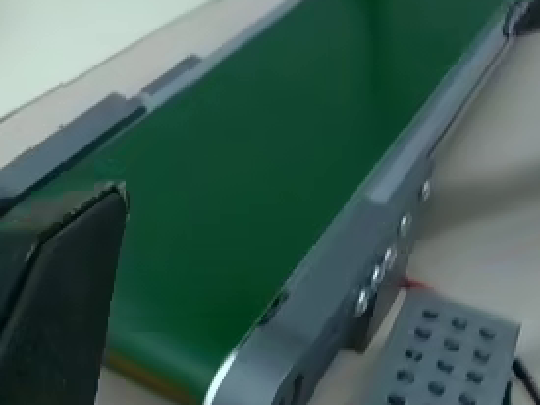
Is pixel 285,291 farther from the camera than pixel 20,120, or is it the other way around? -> Pixel 20,120
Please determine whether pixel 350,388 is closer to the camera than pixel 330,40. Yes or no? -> Yes
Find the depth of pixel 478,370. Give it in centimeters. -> 23.1 cm
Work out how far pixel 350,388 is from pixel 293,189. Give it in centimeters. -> 7.1 cm
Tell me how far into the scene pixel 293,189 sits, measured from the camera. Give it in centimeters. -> 23.6 cm
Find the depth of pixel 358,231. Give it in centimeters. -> 22.3 cm
